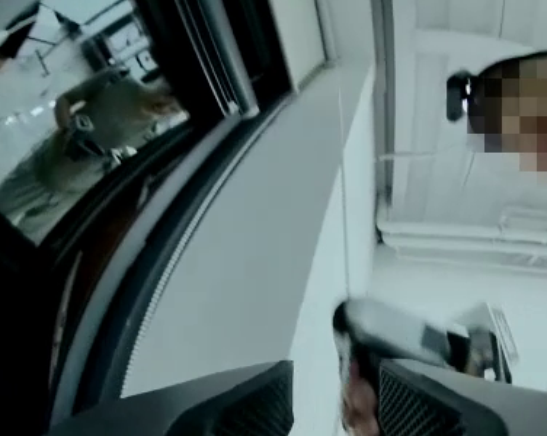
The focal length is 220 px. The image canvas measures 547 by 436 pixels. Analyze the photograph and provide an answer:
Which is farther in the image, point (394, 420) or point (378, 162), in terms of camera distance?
point (378, 162)

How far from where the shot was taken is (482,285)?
4.196 feet

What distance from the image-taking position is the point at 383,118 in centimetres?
135.0

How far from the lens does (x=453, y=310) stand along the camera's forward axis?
4.168 feet

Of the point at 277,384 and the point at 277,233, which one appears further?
the point at 277,233

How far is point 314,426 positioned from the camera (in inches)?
10.85

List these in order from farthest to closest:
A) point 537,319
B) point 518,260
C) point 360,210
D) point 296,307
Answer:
point 518,260, point 537,319, point 360,210, point 296,307

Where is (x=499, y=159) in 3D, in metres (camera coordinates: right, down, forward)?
(1.581, -0.523, 1.064)

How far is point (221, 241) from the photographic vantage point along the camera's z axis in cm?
35.8

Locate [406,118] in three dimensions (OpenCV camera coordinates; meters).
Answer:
(0.738, -0.623, 1.106)

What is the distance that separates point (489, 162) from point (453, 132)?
39.3 cm

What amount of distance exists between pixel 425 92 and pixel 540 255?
1.68 metres

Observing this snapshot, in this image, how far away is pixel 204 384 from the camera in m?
0.07

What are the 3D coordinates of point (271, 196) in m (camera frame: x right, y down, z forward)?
(-0.004, -0.036, 0.389)

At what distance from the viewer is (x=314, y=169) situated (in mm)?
400

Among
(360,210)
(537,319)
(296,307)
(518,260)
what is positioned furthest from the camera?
(518,260)

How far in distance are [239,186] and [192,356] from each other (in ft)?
1.01

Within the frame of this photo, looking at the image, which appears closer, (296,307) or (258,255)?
(296,307)

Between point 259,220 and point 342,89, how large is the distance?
58.9 cm

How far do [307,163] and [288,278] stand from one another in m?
0.24

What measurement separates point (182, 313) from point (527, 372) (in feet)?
7.35

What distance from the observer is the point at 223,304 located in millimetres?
278

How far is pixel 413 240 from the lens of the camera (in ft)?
5.00
